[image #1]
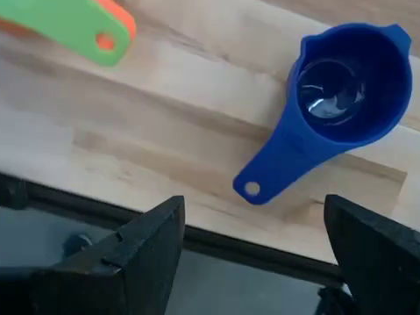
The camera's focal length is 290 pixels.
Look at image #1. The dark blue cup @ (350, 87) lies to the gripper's right.
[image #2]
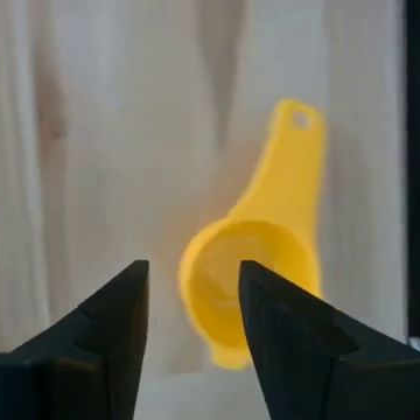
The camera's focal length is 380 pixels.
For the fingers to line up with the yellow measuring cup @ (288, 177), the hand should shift 52 mm right.
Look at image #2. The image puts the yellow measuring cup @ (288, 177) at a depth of 192 mm.
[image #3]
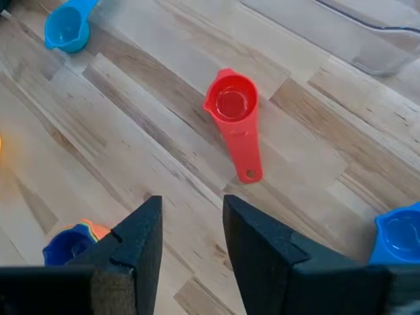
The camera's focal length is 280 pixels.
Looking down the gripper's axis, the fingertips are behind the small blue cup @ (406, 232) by 144 mm.
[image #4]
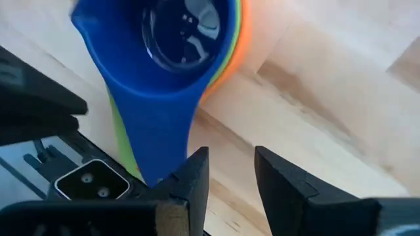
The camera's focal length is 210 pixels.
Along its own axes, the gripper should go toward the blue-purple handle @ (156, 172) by 44 mm left and 16 mm down.
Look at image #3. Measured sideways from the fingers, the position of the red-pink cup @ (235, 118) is 70 mm right.
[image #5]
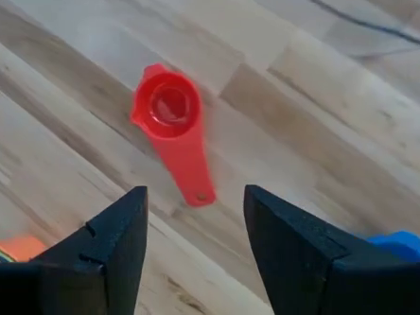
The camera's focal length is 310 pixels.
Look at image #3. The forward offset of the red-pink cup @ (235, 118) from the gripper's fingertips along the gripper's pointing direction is 251 mm.
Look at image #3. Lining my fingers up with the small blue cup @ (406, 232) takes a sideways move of 229 mm right.
